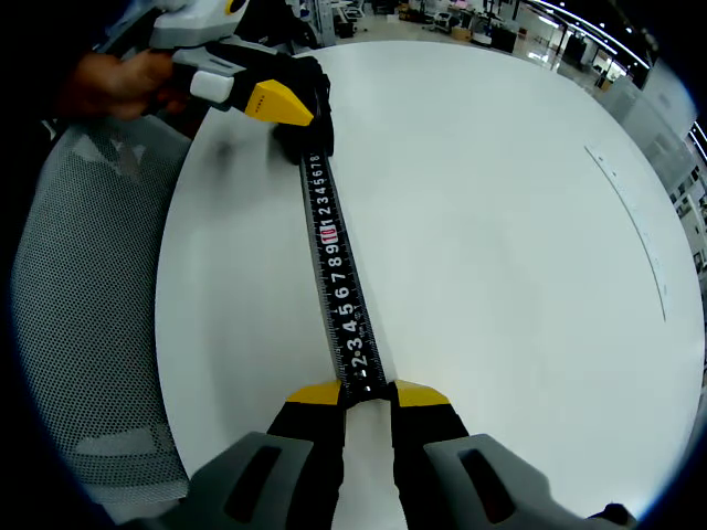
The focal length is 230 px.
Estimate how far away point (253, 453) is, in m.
0.047
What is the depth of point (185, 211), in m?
0.186
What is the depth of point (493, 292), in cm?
14.2
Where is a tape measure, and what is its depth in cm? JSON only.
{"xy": [347, 322], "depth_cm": 12.7}
